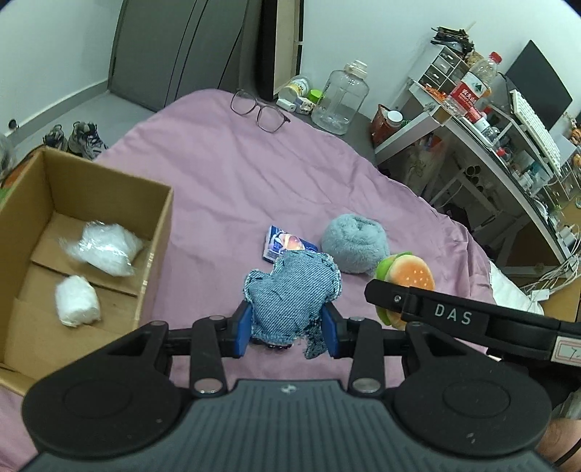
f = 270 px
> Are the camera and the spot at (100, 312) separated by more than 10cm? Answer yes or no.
Yes.
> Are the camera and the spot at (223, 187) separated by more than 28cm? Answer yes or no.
Yes.
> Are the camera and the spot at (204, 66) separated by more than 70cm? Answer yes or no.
Yes.
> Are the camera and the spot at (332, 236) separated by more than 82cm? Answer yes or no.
No.
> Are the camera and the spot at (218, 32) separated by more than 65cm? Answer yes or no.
Yes.
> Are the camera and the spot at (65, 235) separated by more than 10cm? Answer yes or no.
Yes.
